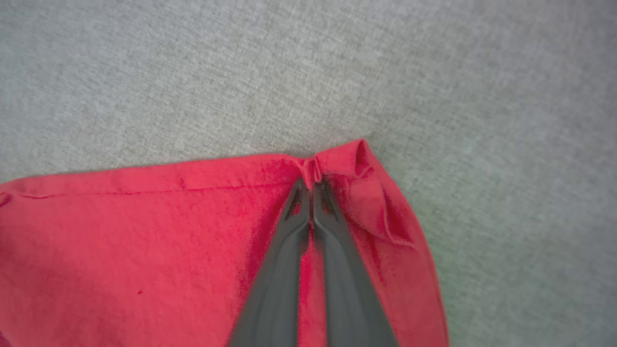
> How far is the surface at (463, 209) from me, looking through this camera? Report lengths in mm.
86 mm.
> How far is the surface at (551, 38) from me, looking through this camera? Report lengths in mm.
76 mm.
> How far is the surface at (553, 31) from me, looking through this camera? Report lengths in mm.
75 mm.
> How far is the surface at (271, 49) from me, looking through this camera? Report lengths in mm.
94 mm.
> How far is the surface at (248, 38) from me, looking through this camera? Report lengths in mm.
95 mm.
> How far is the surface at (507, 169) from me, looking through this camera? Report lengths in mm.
83 mm.
